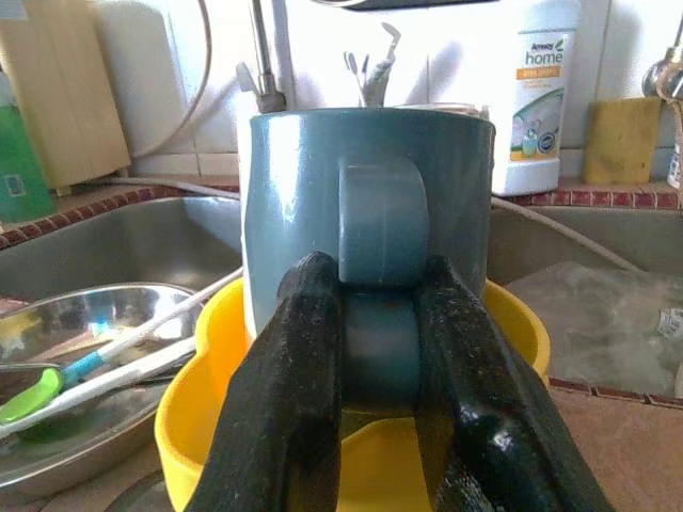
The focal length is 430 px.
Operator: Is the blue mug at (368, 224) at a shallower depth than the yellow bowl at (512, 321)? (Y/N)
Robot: Y
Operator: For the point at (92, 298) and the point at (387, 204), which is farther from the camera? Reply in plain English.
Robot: Of the two, the point at (92, 298) and the point at (387, 204), the farther is the point at (92, 298).
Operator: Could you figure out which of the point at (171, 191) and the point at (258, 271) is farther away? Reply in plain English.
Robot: Of the point at (171, 191) and the point at (258, 271), the one farther from the camera is the point at (171, 191).
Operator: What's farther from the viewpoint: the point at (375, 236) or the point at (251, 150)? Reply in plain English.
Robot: Comparing how far the point at (375, 236) and the point at (251, 150) are from the camera, the farther is the point at (251, 150).
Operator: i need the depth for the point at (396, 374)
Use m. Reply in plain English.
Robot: Relative to the camera, the point at (396, 374) sits at a depth of 0.078 m.
